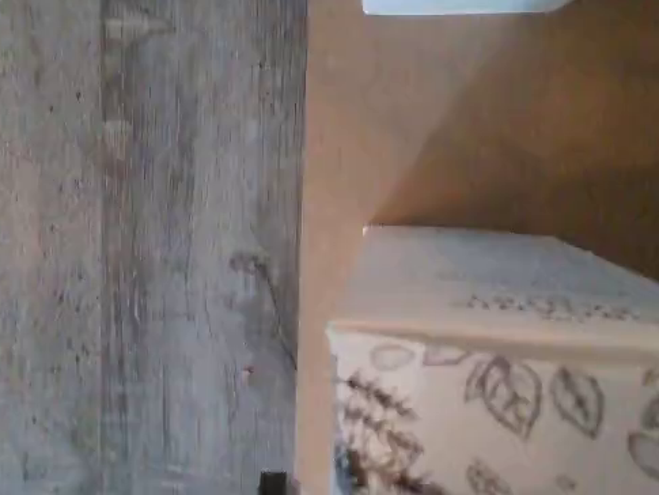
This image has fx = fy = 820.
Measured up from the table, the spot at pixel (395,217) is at 0.0 cm.
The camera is 28.8 cm above the table.
